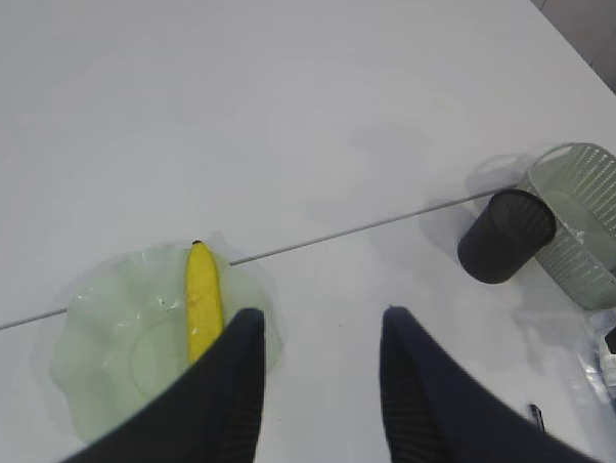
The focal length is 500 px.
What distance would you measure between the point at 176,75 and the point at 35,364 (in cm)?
46.3

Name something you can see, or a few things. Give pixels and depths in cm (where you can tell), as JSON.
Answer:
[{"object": "banana", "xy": [202, 299], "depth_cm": 54.8}, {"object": "black mesh pen holder", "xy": [506, 252]}, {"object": "basket", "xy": [590, 229], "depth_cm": 73.1}, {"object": "pale green wavy plate", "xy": [99, 362], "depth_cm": 53.2}]

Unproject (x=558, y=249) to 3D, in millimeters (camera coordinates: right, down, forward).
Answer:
(316, 22, 637)

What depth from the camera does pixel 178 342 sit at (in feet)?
1.861

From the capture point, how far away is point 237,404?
0.087 meters

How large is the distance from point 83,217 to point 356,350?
375 millimetres

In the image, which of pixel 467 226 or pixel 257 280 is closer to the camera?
pixel 257 280

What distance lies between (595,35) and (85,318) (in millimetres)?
1694

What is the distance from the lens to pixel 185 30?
0.846 m

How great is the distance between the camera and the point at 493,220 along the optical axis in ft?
1.931

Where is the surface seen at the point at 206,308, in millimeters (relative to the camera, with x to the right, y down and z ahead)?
(-109, 83, 546)

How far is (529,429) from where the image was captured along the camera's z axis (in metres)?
0.073

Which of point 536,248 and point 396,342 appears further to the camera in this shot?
point 536,248

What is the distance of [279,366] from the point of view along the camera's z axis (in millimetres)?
573

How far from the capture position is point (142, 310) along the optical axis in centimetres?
57.5

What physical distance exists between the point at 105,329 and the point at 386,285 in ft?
1.084

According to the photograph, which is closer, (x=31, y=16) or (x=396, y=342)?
(x=396, y=342)

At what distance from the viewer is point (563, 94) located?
88.3 cm
